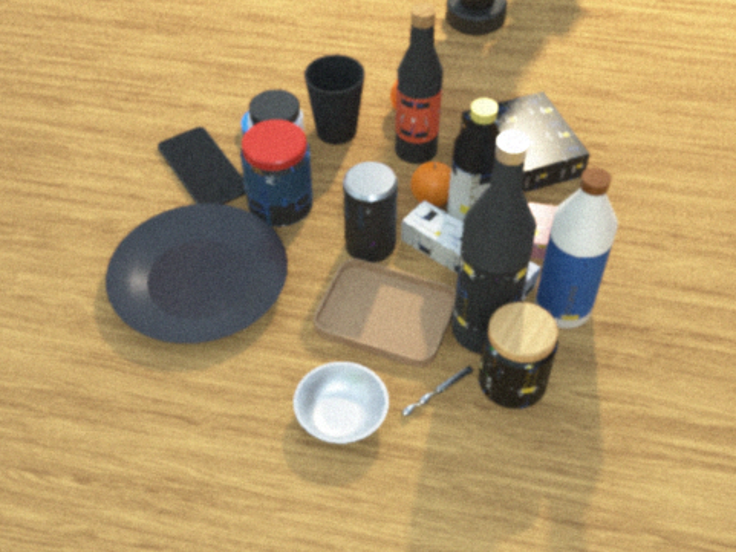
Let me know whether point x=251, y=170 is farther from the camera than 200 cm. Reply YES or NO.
NO

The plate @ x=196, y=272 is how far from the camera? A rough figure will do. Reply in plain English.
120 cm from the camera.

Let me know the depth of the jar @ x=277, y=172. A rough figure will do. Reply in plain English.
The depth is 118 cm.

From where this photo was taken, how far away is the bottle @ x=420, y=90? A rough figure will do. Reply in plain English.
Around 123 cm.

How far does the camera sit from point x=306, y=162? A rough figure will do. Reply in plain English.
I'd say 120 cm.

